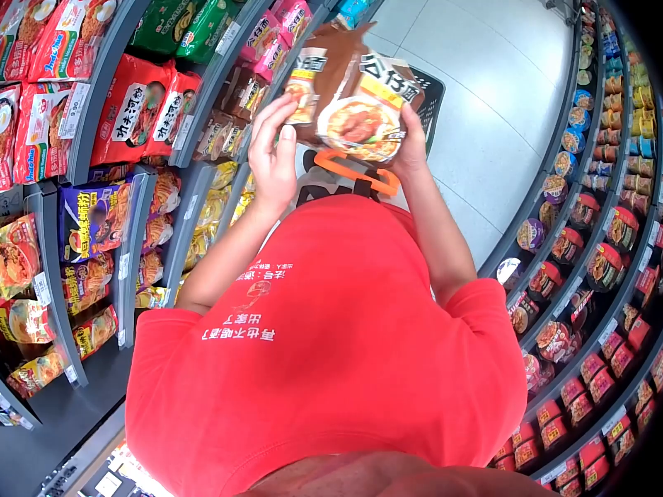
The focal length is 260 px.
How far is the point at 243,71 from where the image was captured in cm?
69.8

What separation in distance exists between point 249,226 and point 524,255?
1.420 meters

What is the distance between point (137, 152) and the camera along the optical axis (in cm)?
43.8

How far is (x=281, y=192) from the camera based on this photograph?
1.031 ft

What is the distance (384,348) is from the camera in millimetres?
203

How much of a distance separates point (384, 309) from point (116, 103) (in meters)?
0.589

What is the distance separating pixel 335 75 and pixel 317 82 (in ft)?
0.087

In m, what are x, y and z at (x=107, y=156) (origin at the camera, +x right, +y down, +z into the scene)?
(-0.473, -0.203, 0.362)

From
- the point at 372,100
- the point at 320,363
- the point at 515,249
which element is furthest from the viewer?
the point at 515,249

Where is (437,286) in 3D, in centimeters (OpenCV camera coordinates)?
(19.6, 6.8, 43.6)

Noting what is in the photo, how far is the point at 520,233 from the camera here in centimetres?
114.7

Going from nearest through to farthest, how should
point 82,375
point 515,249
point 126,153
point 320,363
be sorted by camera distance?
point 320,363, point 126,153, point 82,375, point 515,249

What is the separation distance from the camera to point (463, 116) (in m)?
1.174

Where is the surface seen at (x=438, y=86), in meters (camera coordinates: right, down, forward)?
(0.426, -0.595, 0.753)

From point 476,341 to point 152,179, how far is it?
712 millimetres

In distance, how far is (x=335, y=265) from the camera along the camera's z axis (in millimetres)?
314

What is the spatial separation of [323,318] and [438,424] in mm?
146

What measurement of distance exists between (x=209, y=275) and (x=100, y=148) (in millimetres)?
381

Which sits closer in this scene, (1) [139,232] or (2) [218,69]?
(2) [218,69]

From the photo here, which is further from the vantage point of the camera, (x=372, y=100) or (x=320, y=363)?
(x=372, y=100)

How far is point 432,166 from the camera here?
1.274 metres

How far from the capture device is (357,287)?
0.278 m

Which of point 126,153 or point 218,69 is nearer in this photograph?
point 126,153
